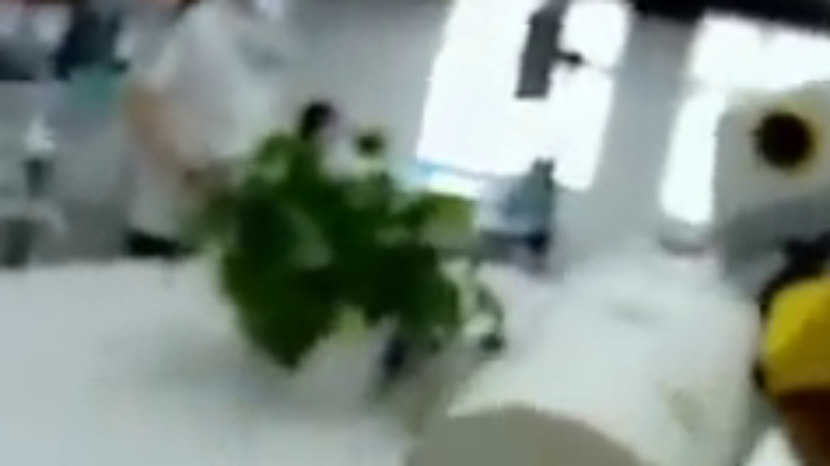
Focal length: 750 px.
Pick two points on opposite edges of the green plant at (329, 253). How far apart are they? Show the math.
True span ≈ 30.0 cm
Edges: (221, 286), (469, 212)
Span in pixels = √((469 − 221)² + (286 − 212)²) = 259 px
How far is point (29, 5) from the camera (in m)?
4.35
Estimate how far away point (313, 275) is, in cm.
77.4
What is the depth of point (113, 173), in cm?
284.1
